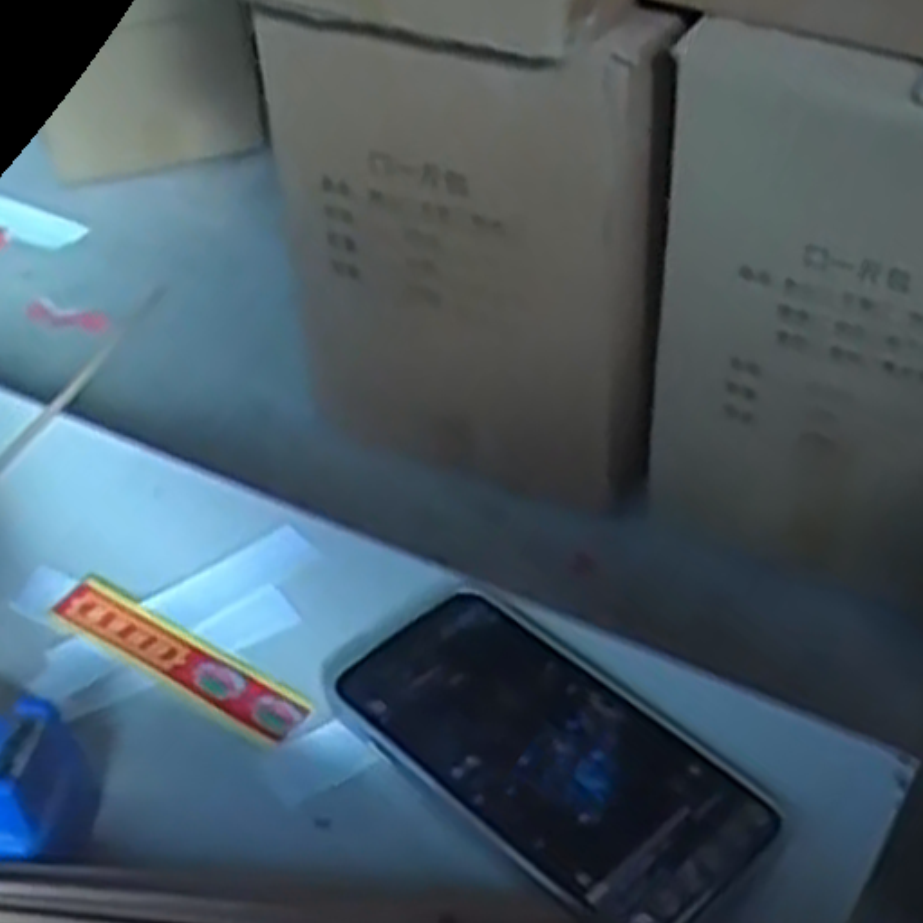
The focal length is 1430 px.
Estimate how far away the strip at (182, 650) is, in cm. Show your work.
Endpoints: (67, 594), (296, 728)
Actual size ≈ 10.0 cm
Size in pixels = √((296 − 67)² + (728 − 594)²) = 265 px
Depth = focal length × actual size ÷ size in pixels = 1430 × 10.0 ÷ 265 = 54.0 cm
